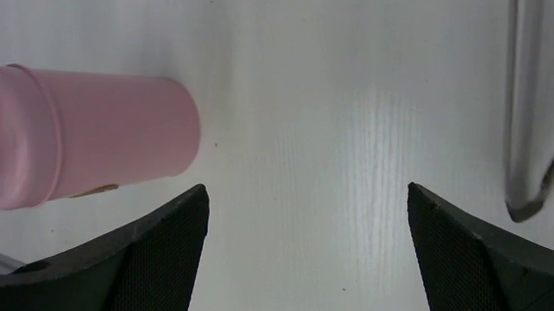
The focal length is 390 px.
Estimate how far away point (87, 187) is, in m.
0.288
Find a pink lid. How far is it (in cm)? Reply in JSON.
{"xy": [30, 147], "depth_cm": 24.1}
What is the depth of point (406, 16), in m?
0.274
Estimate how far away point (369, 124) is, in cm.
29.5
